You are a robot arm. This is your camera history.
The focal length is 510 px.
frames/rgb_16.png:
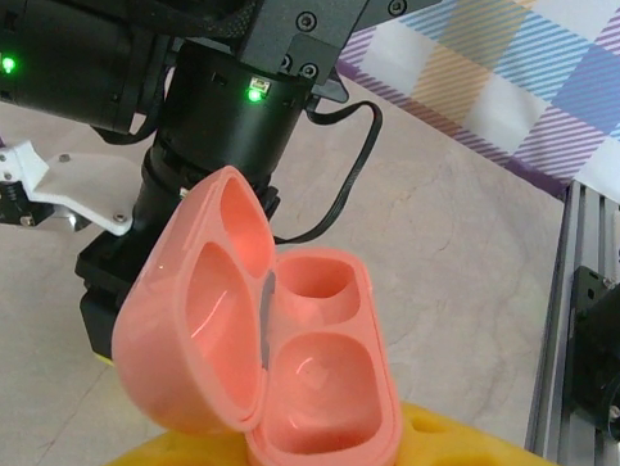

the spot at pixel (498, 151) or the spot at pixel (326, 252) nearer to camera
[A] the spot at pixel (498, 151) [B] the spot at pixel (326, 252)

B

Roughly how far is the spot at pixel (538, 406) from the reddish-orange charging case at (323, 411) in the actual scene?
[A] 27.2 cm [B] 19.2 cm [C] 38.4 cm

C

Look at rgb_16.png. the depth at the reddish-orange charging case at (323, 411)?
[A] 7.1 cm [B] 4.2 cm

A

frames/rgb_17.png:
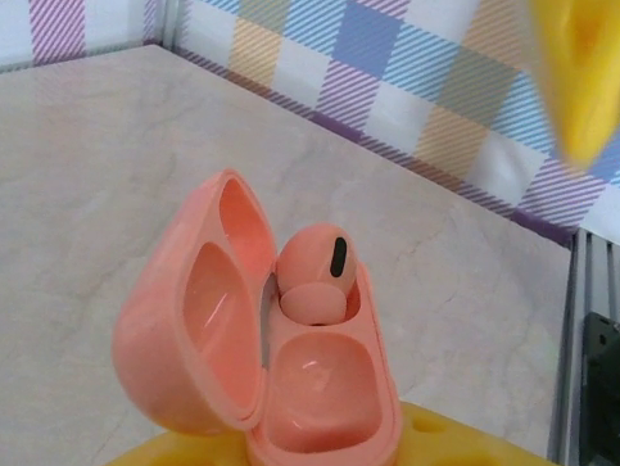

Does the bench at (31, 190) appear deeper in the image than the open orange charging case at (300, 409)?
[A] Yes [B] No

A

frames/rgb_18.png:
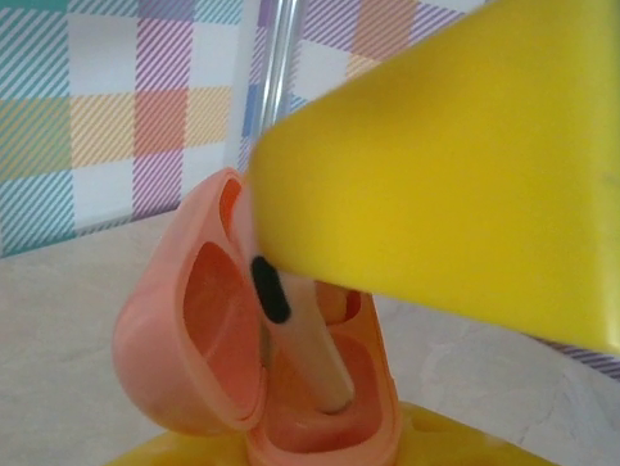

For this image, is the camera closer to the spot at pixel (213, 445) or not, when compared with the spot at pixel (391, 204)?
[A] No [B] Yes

A

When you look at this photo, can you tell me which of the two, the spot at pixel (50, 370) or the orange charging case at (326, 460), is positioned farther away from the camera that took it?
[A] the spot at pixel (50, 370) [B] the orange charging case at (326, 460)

A

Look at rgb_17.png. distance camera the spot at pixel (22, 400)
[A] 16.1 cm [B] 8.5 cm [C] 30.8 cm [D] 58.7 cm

C

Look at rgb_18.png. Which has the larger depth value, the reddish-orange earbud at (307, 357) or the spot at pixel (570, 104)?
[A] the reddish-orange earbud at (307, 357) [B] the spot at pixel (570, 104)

A

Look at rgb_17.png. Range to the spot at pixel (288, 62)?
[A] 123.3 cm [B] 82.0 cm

B

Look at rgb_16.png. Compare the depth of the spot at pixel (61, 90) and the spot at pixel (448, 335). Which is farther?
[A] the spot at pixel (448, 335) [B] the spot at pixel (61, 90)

A

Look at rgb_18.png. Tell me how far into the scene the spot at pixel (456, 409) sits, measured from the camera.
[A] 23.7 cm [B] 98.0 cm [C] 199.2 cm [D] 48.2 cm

D

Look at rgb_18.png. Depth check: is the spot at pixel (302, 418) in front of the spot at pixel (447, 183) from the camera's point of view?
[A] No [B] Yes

A

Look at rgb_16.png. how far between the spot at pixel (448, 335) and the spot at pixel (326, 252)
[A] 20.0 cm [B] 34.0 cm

B

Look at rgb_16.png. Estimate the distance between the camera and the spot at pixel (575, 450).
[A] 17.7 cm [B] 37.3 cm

B

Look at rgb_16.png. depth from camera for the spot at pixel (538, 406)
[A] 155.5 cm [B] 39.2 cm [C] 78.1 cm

B

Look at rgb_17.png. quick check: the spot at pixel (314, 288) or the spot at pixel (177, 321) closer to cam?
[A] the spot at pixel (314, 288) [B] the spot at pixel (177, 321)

B

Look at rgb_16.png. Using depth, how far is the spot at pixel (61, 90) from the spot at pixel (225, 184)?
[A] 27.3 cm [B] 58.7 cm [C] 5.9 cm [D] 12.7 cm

D

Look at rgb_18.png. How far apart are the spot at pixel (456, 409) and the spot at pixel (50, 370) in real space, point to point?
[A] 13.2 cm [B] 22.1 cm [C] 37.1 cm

C

